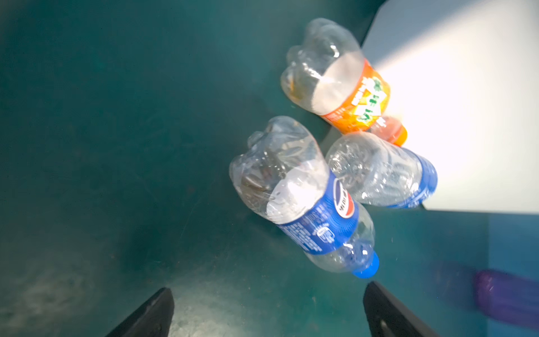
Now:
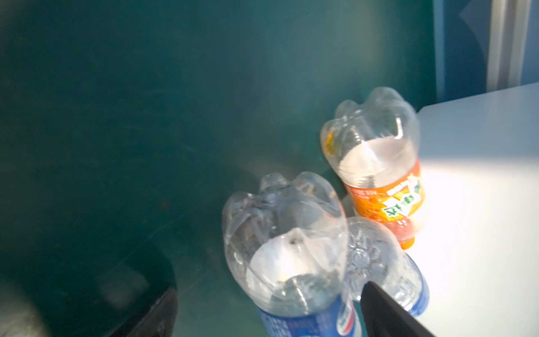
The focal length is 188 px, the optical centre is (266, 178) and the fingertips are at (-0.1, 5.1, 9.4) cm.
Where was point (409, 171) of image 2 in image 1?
[361, 76]
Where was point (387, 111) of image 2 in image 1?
[318, 39]
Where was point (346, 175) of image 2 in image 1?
[318, 108]
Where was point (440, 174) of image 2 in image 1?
[398, 65]
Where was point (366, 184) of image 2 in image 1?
[333, 106]
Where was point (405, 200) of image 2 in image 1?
[372, 102]
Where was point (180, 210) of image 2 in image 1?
[203, 188]
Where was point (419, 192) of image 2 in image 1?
[381, 89]
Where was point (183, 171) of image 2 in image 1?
[193, 161]
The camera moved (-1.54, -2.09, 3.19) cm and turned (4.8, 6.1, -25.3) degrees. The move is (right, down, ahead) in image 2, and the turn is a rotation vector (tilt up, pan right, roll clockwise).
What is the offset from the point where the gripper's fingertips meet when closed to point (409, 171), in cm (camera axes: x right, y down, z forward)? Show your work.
Same point in image 1: (361, 76)
Lens distortion: small
With the camera's turn undone = (361, 76) rotated by (-4.8, -6.1, 25.3) degrees = (363, 141)
Parallax in x = 363 − 409 = -46 px
Pixels from centre = 363 − 266 = 97 px
Depth = (focal length × move right − pixels from centre × move ahead) / parallax = (188 × (-1.54) − 97 × 3.19) / (-46) = (-289.52 − 309.43) / (-46) = -598.95 / (-46) = 13.0 cm
Right of the camera = (x − centre x) × depth / focal length = (409 − 266) × 13.0 / 188 = 9.9 cm
Down from the camera = (y − centre y) × depth / focal length = (171 − 178) × 13.0 / 188 = -0.5 cm
From the fingertips = (right, down, depth) − fingertips = (9.9, -0.5, 13.0) − (-0.1, 5.1, 9.4) = (10.0, -5.6, 3.6) cm
Would closing now pinch that exact spot? no
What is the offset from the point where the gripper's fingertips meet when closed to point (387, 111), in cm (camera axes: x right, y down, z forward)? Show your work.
Same point in image 1: (318, 39)
Lens distortion: small, but non-square pixels can throw off triangulation
Depth by eye ≈ 11.3 cm
Right of the camera ≈ 7.3 cm
Down from the camera ≈ -3.8 cm
From the fingertips = (right, down, depth) − fingertips = (7.3, -3.8, 11.3) − (-0.1, 5.1, 9.4) = (7.4, -8.9, 1.9) cm
Would closing now pinch that exact spot? no
